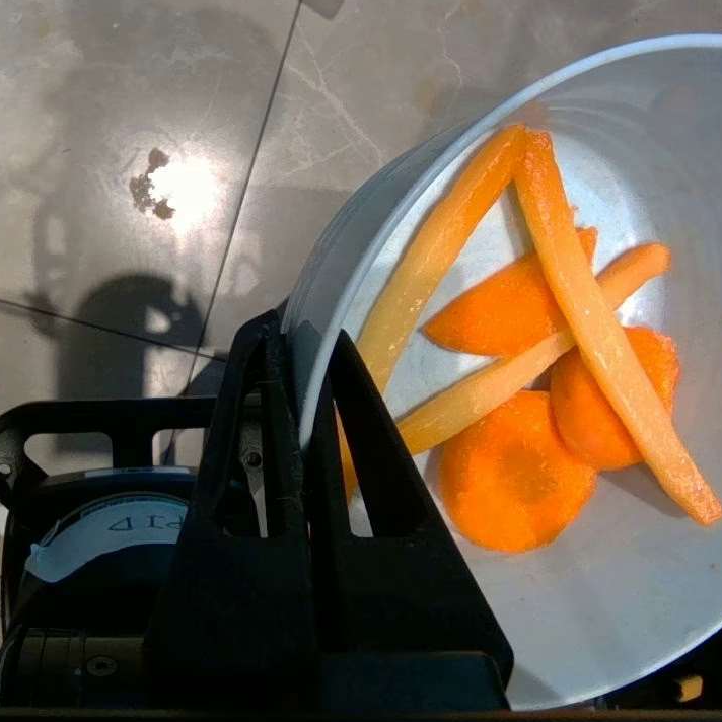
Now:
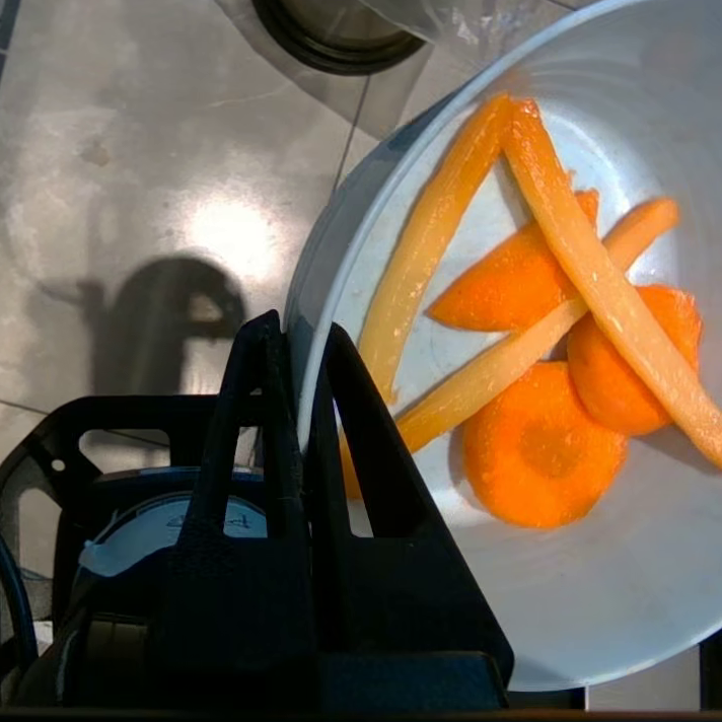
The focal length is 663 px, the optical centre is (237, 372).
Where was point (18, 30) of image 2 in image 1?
out of view
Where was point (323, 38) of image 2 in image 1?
out of view
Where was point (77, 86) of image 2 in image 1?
out of view
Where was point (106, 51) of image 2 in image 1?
out of view
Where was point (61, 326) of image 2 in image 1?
[3, 205]
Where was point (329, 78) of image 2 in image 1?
out of view
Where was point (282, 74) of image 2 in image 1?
out of view
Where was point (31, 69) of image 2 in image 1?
out of view
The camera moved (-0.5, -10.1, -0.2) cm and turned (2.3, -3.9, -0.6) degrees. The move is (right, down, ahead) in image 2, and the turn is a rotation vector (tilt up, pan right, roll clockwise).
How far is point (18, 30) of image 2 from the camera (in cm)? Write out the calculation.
In image 1: out of view, so can't triangulate
Estimated depth ≈ 68.2 cm
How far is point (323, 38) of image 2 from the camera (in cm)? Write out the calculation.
In image 1: out of view, so can't triangulate
Estimated depth ≈ 68.8 cm
